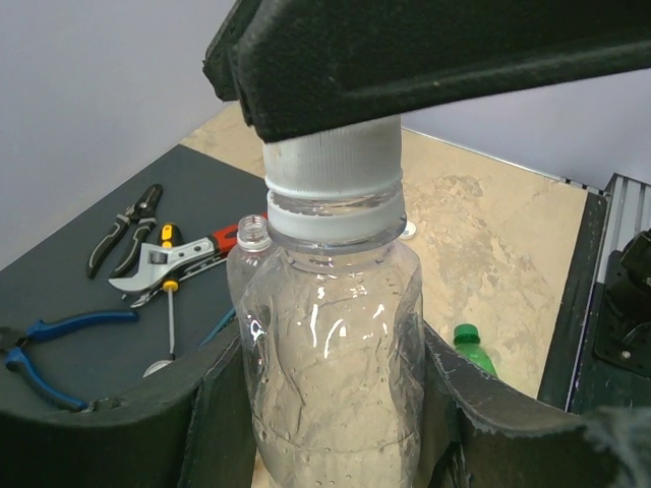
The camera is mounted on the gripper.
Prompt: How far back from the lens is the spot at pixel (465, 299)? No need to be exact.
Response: 0.59 metres

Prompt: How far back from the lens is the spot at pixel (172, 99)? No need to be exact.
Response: 0.78 metres

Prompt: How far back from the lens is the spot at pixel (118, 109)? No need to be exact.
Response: 0.70 metres

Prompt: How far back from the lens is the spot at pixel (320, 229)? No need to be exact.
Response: 0.09 metres

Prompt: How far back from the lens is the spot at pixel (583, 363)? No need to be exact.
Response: 0.52 metres

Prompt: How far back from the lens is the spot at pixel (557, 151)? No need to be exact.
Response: 0.78 metres

